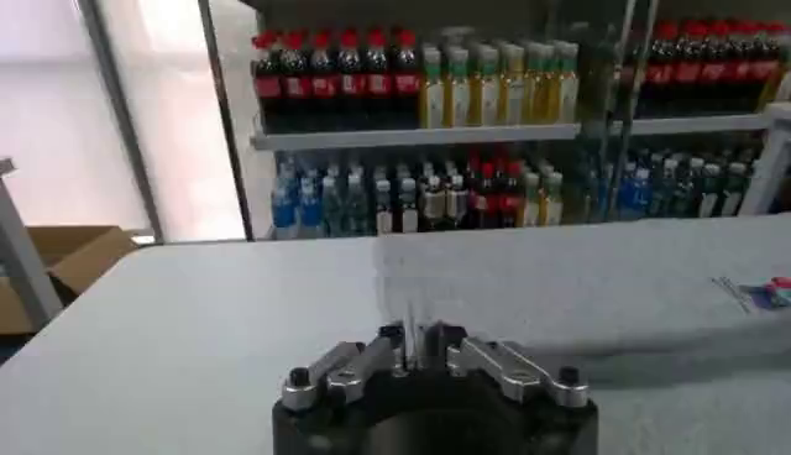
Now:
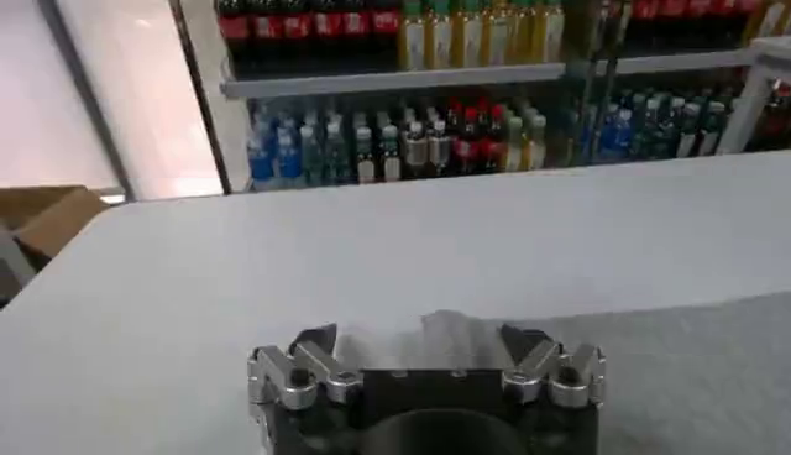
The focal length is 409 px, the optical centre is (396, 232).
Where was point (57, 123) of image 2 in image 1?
[100, 168]
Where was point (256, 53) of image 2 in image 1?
[286, 110]
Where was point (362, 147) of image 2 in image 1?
[381, 199]
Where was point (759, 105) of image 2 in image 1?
[780, 168]
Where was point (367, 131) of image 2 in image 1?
[387, 183]
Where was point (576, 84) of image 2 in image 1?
[592, 143]
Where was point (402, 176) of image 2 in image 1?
[419, 227]
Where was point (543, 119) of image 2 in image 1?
[560, 176]
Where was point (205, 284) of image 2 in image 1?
[215, 326]
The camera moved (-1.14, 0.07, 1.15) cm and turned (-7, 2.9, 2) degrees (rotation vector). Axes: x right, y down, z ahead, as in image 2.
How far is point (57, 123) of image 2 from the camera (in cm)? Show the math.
In image 1: (100, 168)
Lens distortion: small
Without the rotation = (100, 168) rotated by (7, -2.9, -2) degrees = (56, 123)
Parallax in x = 56 - 57 = -1 px, too small to triangulate
Estimated depth ≈ 159.5 cm
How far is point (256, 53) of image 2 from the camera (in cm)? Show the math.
In image 1: (286, 110)
Lens distortion: small
Without the rotation = (286, 110) rotated by (7, -2.9, -2) degrees = (252, 55)
Parallax in x = 252 - 256 = -4 px, too small to triangulate
Estimated depth ≈ 100.3 cm
